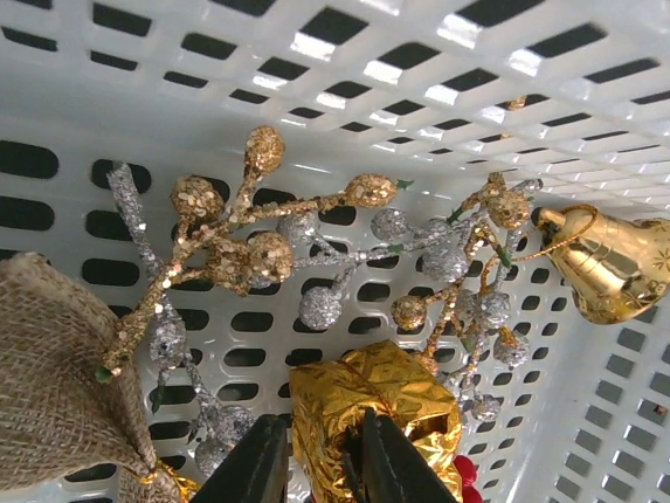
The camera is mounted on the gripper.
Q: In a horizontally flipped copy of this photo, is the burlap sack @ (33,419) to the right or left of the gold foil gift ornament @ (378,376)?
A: right
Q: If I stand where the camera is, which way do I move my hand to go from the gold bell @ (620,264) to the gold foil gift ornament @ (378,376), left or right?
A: left
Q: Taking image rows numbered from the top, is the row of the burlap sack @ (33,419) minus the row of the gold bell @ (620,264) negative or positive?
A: positive
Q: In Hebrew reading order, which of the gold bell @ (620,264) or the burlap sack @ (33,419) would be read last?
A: the burlap sack
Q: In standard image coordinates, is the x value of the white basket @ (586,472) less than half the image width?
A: no
